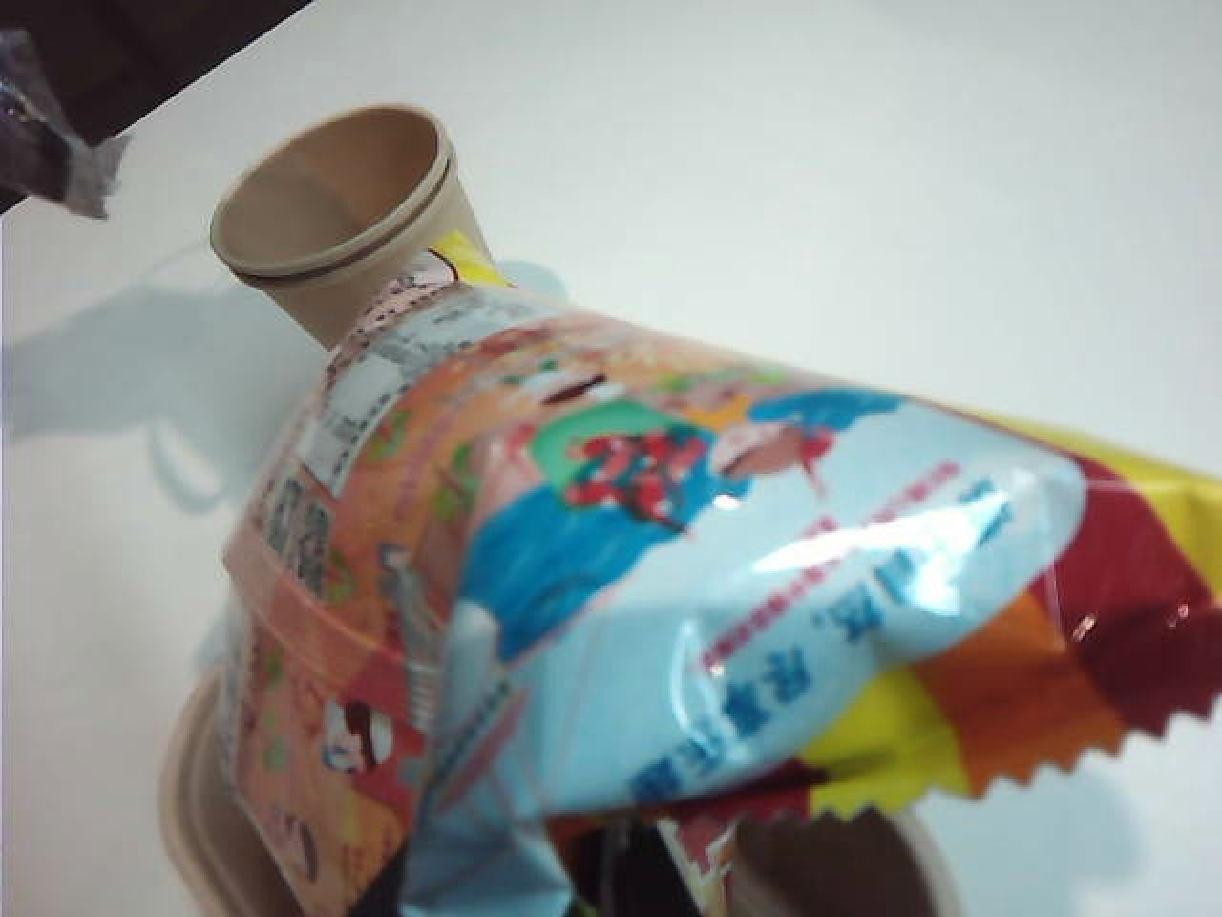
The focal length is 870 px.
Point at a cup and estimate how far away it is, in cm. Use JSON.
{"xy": [354, 195], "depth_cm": 29.2}
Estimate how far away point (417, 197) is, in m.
0.239
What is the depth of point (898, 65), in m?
0.367
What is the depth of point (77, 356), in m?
0.443
